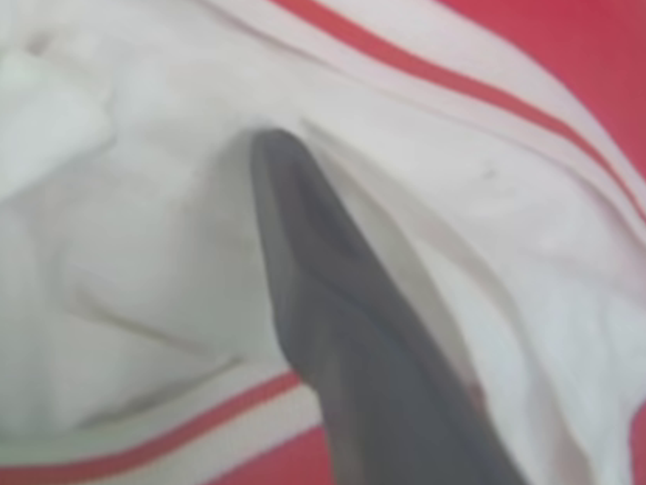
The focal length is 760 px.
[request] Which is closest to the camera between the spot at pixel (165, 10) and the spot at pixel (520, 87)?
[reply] The spot at pixel (165, 10)
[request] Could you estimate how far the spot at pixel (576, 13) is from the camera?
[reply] About 16.0 cm
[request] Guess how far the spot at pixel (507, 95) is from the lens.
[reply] About 14.0 cm
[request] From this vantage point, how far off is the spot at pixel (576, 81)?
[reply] About 16.5 cm
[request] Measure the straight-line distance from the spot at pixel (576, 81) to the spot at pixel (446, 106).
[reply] About 4.5 cm
